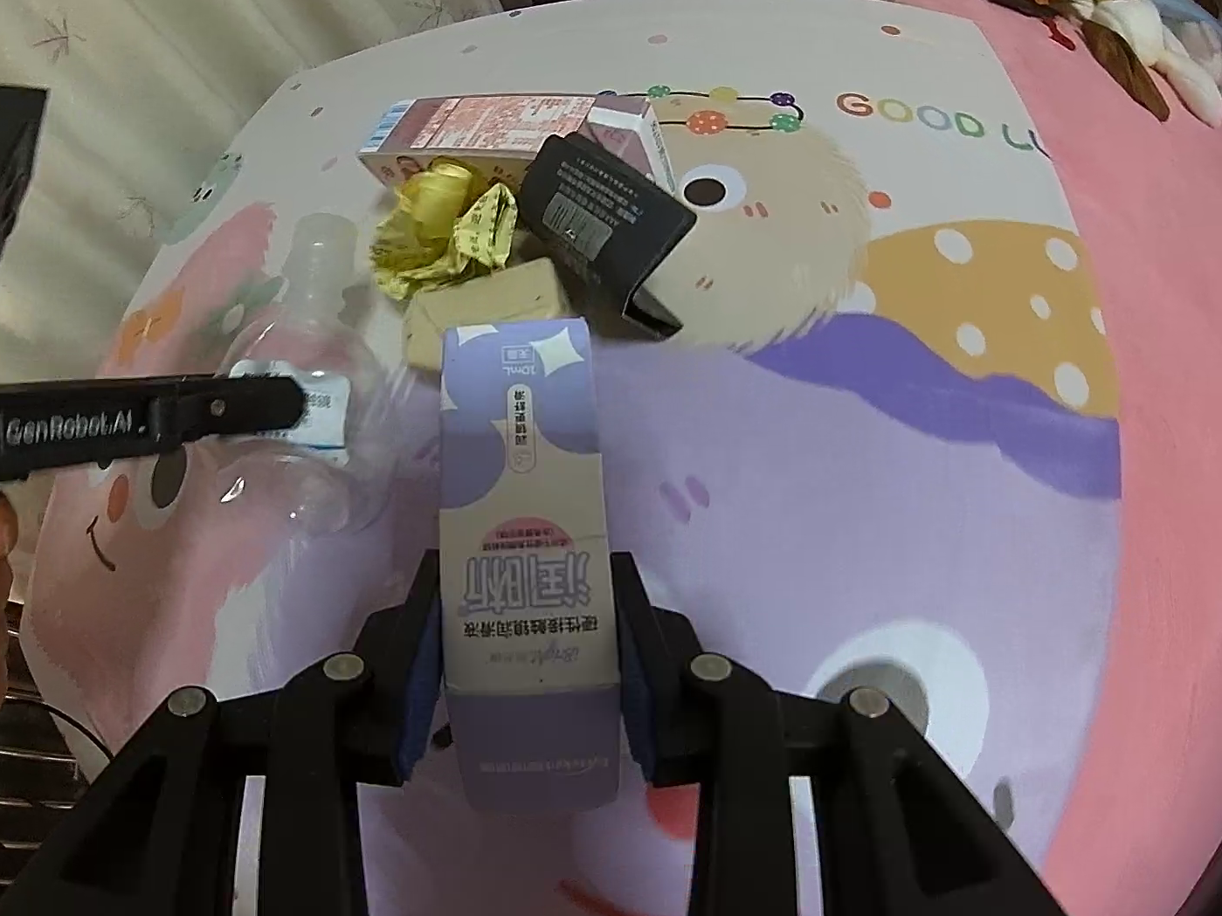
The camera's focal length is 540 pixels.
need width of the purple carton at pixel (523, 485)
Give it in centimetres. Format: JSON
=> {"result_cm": 3.3}
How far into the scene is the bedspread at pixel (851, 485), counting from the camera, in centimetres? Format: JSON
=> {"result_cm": 14.2}
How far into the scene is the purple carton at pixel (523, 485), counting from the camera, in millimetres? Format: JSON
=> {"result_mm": 109}
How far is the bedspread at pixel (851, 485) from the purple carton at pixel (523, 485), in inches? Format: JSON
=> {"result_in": 4.1}
